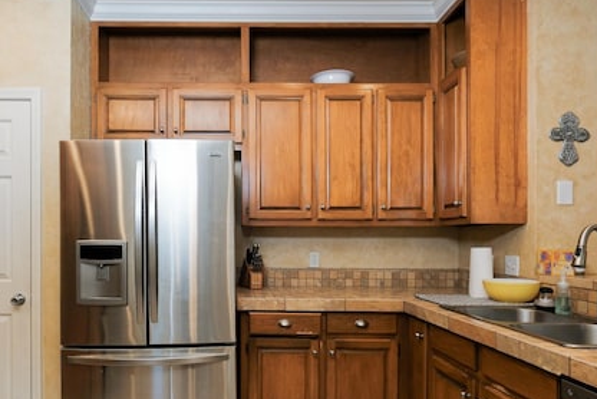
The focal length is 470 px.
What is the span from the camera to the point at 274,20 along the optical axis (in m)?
3.12

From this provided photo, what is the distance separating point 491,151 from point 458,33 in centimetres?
94

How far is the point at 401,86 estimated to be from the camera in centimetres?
309

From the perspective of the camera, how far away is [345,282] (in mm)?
3268

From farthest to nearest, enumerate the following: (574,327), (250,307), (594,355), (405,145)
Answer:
(405,145)
(250,307)
(574,327)
(594,355)

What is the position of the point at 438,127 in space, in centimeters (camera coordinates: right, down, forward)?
(86, -44, 306)

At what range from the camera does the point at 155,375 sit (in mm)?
2270

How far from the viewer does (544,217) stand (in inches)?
104

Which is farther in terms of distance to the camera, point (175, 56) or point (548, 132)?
point (175, 56)

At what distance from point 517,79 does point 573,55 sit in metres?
0.30

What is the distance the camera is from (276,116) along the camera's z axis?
119 inches

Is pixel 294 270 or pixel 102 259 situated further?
pixel 294 270

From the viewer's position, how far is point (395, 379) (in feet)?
8.53

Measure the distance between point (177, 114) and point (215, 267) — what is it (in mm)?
1118

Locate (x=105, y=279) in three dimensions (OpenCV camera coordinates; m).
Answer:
(-0.98, 0.40, 2.28)

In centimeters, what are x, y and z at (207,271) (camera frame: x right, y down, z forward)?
(-47, 38, 237)

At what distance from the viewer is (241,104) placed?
3.00 m

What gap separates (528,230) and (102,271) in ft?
7.53

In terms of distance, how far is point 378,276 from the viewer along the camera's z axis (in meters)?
3.30

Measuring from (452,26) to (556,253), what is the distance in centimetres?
157

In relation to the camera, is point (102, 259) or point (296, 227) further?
point (296, 227)

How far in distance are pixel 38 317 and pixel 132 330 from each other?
0.65 metres

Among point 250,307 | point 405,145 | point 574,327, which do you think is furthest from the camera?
point 405,145
